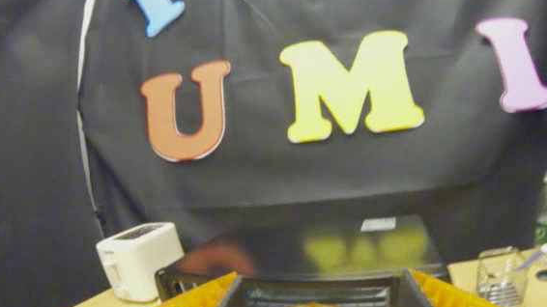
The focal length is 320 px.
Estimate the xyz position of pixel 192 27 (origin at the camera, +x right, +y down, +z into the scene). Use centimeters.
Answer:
(-27.7, -46.4, 91.2)

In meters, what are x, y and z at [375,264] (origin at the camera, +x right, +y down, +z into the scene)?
(0.102, 0.130, 0.286)

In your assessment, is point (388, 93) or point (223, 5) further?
point (223, 5)

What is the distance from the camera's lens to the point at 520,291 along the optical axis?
324 millimetres

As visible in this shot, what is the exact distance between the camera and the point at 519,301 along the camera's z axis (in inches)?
12.47

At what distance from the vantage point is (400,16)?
2.429 ft

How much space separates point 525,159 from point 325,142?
1.769 feet

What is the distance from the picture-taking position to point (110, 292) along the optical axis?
0.649 metres

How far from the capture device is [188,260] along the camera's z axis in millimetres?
387

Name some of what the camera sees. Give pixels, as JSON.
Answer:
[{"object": "glass", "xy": [501, 279]}]

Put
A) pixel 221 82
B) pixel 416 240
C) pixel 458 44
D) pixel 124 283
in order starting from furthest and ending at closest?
pixel 221 82 → pixel 458 44 → pixel 124 283 → pixel 416 240

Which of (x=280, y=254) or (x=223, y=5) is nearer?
(x=280, y=254)

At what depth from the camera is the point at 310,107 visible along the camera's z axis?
80.6 centimetres

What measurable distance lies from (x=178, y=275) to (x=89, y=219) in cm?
77.5

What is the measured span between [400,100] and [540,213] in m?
0.467

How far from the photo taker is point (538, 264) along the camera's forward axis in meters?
0.417

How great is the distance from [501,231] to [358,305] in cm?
48.4

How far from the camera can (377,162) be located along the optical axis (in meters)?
0.735
